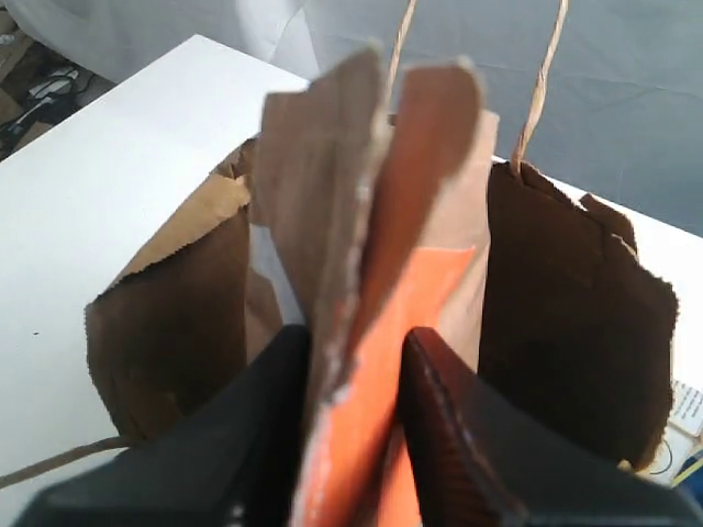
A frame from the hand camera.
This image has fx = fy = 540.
Prompt: Tell me: the spot at (609, 391) or the spot at (175, 238), which is nearer the camera?
Response: The spot at (609, 391), it seems.

Prompt: Which is closer: the open bag near (571, 296), the spot at (640, 201)?
Response: The open bag near (571, 296) is closer to the camera.

Prompt: distance from camera to the spot at (91, 164)?
Response: Roughly 71.5 centimeters.

